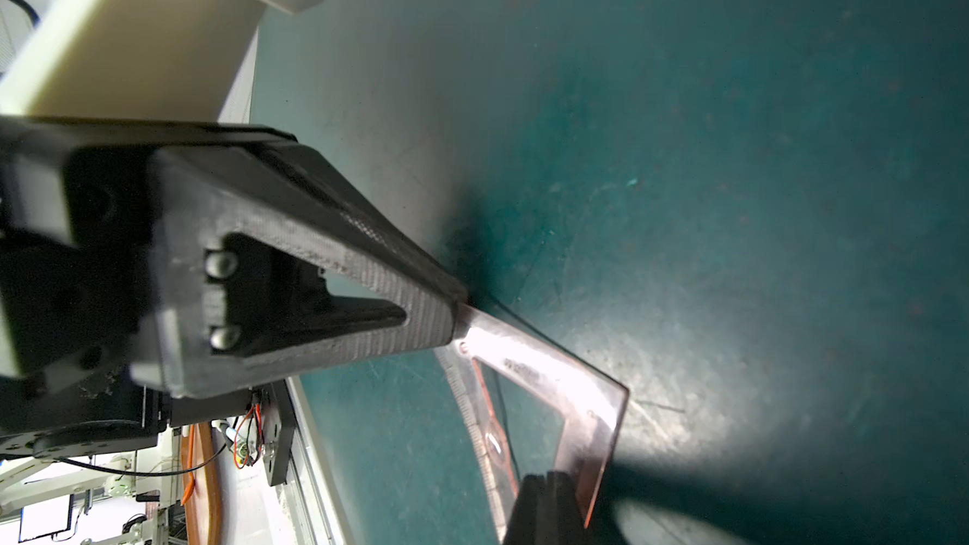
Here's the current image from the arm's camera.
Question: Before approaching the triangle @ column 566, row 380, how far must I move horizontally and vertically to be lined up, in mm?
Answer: Right 6 millimeters and up 24 millimeters

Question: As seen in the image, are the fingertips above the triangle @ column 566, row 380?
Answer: No

